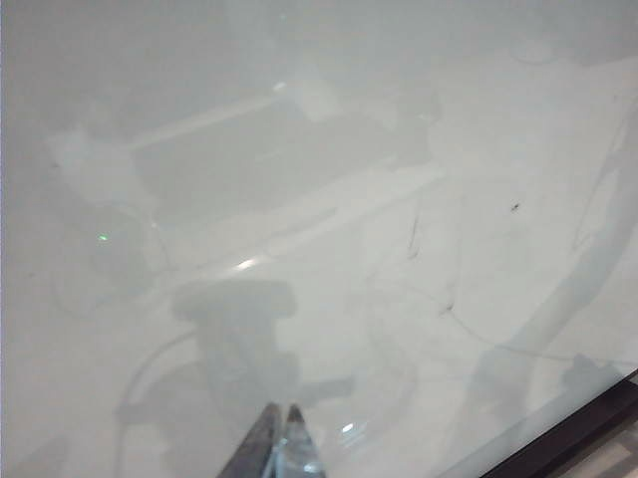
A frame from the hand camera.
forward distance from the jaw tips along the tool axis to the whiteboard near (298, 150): 225 mm
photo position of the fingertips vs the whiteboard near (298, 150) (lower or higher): lower
